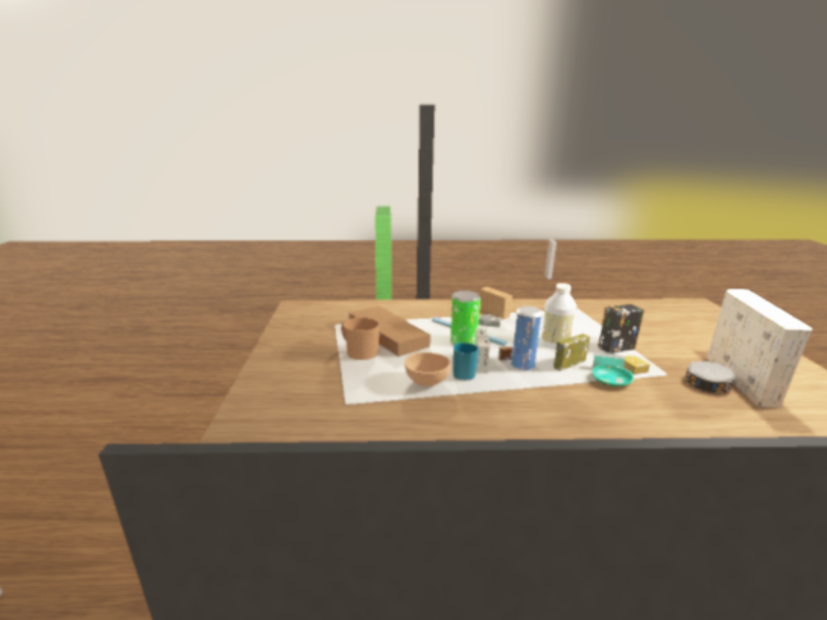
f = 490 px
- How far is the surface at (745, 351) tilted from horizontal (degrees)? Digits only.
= 90
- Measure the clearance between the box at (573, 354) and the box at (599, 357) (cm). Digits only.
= 2.0
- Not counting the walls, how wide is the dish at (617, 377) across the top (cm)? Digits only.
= 7.7
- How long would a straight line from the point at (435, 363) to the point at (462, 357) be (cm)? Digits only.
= 7.0
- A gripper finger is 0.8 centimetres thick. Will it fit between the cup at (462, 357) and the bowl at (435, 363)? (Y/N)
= Y.
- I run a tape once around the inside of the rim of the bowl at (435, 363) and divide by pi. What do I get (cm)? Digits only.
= 8.9
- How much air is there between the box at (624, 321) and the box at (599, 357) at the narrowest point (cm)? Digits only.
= 7.1
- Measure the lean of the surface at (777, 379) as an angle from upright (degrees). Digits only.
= 0
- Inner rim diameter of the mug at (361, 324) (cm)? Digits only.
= 7.7
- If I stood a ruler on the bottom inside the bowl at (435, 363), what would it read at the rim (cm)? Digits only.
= 4.3
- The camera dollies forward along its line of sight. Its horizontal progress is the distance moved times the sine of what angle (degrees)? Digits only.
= 69
